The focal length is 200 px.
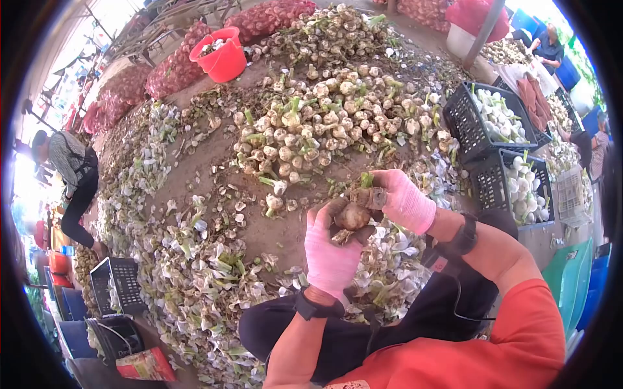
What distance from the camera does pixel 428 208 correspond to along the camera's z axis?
0.23 meters

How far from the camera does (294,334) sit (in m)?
0.23

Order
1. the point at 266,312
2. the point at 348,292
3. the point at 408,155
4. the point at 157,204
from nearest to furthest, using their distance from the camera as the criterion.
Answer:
the point at 266,312 < the point at 348,292 < the point at 408,155 < the point at 157,204

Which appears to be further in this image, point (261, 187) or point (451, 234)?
point (261, 187)

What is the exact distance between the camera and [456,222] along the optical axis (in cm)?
21.9

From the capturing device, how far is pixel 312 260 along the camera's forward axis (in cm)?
25.3

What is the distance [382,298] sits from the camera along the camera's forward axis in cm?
52.1

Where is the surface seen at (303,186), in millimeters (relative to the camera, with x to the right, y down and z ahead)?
(-35, -18, 728)

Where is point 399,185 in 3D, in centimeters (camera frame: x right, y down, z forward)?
(11.5, -0.8, 24.8)

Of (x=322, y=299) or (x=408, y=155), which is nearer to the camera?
(x=322, y=299)

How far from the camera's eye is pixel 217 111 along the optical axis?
0.88 meters

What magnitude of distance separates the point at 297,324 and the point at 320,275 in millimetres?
87

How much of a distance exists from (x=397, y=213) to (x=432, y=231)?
0.213ft

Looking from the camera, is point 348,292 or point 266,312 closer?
point 266,312

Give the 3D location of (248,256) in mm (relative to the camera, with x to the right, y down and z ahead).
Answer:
(-246, 247, 703)

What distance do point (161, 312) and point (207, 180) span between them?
26.46 inches

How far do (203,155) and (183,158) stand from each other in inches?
5.32

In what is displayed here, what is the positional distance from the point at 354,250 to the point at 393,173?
11.9 centimetres

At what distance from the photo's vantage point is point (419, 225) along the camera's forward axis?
0.23m

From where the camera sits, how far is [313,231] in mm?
265

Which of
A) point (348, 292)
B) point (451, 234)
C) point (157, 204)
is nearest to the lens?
point (451, 234)

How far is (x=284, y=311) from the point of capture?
12.39 inches

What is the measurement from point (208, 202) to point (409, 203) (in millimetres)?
785
